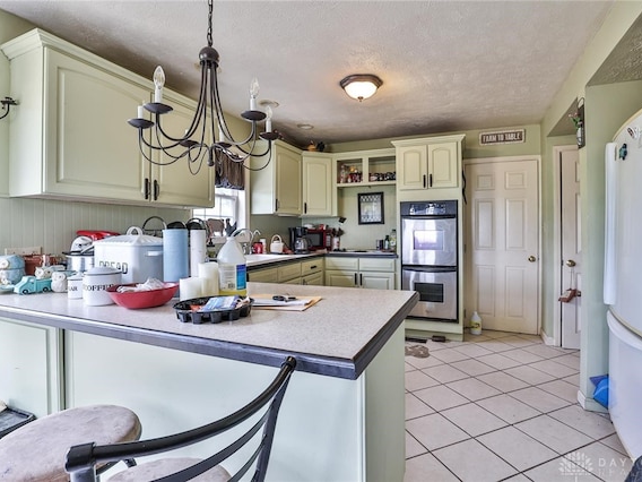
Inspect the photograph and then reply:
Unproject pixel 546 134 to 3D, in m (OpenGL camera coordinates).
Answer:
(2.35, 1.11, -3.54)

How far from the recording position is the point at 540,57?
7.83 feet

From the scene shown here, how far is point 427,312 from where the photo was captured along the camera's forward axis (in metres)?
3.77

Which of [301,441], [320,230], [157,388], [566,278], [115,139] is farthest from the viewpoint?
[320,230]

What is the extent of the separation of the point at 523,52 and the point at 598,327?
190 centimetres

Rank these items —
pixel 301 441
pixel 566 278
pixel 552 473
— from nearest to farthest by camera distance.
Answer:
1. pixel 301 441
2. pixel 552 473
3. pixel 566 278

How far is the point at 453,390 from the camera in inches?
101

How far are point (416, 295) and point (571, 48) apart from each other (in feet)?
6.89

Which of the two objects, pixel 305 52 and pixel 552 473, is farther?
pixel 305 52

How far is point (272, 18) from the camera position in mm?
1949

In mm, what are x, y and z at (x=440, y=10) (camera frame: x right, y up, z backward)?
(661, 1273, -1888)

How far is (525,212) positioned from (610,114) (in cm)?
186

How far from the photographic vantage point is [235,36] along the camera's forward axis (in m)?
2.13

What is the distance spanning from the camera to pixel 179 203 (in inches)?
102

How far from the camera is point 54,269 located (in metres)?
1.65

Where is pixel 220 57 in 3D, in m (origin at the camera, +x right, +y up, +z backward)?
(-0.68, 1.26, -2.34)

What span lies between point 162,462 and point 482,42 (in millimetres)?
2714

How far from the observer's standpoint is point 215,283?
1328mm

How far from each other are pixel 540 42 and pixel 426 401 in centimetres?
252

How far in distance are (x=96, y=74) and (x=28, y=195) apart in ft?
2.55

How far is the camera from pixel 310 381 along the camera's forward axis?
0.98m

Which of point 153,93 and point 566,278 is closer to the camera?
point 153,93

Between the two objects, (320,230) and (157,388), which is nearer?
(157,388)
